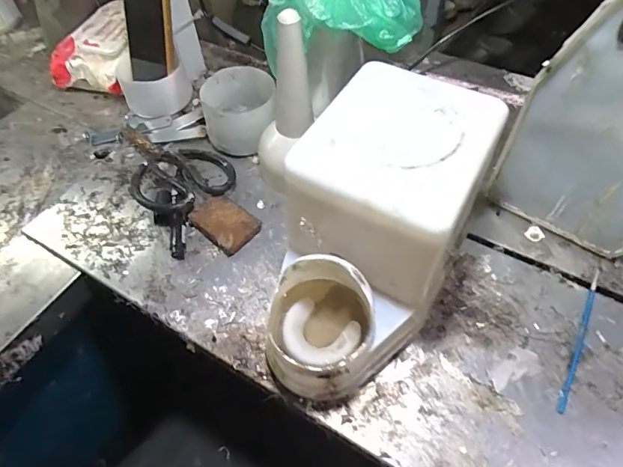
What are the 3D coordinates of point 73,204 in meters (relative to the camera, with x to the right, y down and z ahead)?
(-0.277, -0.034, 0.510)

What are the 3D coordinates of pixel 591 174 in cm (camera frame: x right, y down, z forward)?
(26.1, -5.5, 40.7)

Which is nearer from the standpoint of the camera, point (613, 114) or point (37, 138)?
point (613, 114)

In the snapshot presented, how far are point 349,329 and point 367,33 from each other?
10.76 inches

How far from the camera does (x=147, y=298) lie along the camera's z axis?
0.436 m

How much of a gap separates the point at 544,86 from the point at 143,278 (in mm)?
417

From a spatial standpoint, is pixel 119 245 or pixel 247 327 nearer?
pixel 247 327

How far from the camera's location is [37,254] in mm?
484

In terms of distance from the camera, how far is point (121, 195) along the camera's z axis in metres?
0.514

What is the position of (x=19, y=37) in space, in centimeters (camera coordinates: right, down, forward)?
(-52.0, -35.0, 77.9)

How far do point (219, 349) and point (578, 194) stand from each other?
0.377 meters

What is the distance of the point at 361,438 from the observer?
356 millimetres

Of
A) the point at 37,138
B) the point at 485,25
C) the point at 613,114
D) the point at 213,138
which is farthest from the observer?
the point at 485,25

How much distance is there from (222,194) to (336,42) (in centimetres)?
20.8

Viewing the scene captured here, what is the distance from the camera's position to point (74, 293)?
464 mm

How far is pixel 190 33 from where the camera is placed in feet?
1.982

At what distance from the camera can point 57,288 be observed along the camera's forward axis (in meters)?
0.452

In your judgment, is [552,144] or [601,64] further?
[552,144]

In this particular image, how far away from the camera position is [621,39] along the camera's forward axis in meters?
0.327

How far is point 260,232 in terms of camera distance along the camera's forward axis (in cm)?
47.3

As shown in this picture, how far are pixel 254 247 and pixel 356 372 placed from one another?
0.173 m

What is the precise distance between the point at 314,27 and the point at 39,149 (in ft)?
1.335

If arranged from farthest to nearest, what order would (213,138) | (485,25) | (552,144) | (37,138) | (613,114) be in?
(485,25) > (37,138) > (213,138) > (552,144) > (613,114)
